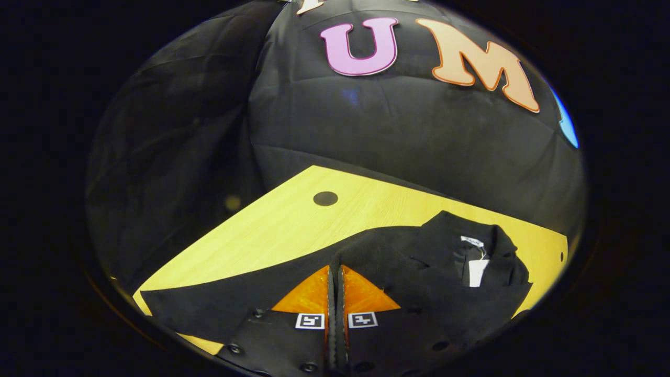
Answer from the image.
From the viewpoint of this photo, the black garment @ (419, 262) is one hundred ninety-seven millimetres away.
Pixel (278, 137) sits deeper in the scene than the yellow wooden table @ (293, 225), by three hundred eighty millimetres.
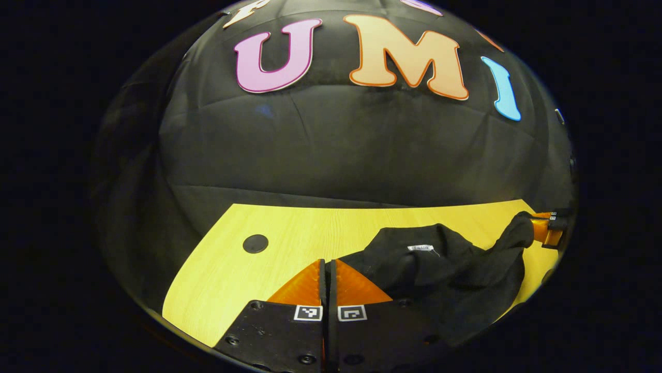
From the viewpoint of this photo, pixel (252, 76) is three hundred twenty-five millimetres away.
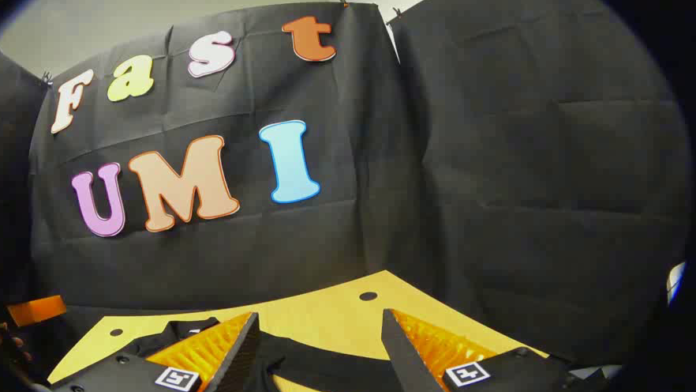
From the viewpoint of this photo, the tabletop @ (319, 320) is six hundred three millimetres away.
